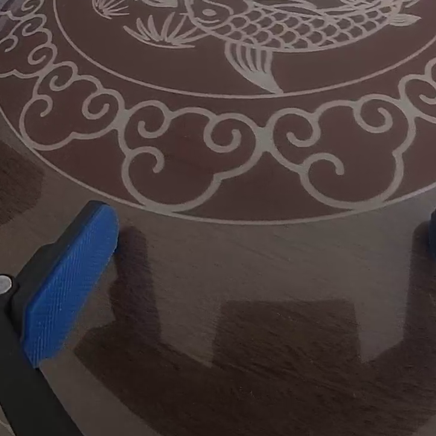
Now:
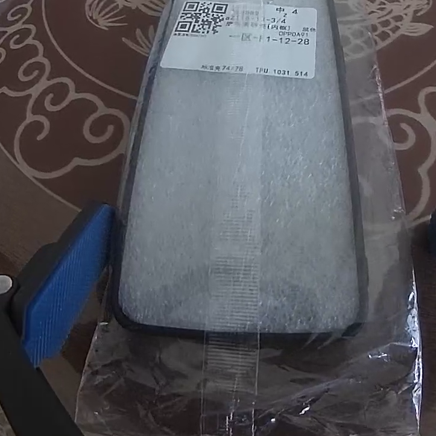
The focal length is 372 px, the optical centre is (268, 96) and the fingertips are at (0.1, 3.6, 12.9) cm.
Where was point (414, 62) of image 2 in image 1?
[397, 51]
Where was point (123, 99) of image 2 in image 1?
[120, 80]
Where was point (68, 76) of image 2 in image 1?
[72, 60]
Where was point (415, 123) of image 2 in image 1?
[393, 109]
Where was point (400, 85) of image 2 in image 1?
[380, 72]
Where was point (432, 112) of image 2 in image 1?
[412, 98]
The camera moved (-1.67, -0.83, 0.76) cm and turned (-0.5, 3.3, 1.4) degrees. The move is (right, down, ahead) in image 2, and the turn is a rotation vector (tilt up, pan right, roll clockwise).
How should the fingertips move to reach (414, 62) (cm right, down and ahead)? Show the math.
Same point in image 1: (397, 51)
Lens distortion: small
With the camera's turn undone = (397, 51) rotated by (0.5, -3.3, -1.4) degrees = (372, 46)
Disparity in x = 372 - 414 = -42 px
Pixels from centre = 372 - 268 = 104 px
Depth = (focal length * move right - pixels from centre * move ahead) / disparity = (372 * (-1.67) - 104 * 0.76) / (-42) = (-621.24 - 79.04) / (-42) = -700.28 / (-42) = 16.7 cm
Right of the camera: about 6.9 cm
Down from the camera: about -1.6 cm
Offset = (right, down, depth) - fingertips = (6.9, -1.6, 16.7) - (0.1, 3.6, 12.9) = (6.8, -5.2, 3.8) cm
Would the fingertips close on that exact spot? no
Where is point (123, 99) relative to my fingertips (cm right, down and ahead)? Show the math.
Same point in image 1: (120, 80)
Lens distortion: too large to triangulate
Estimated depth: about 16.1 cm
Right of the camera: about -6.6 cm
Down from the camera: about 0.1 cm
Offset = (right, down, depth) - fingertips = (-6.6, 0.1, 16.1) - (0.1, 3.6, 12.9) = (-6.7, -3.5, 3.2) cm
Would the fingertips close on that exact spot? no
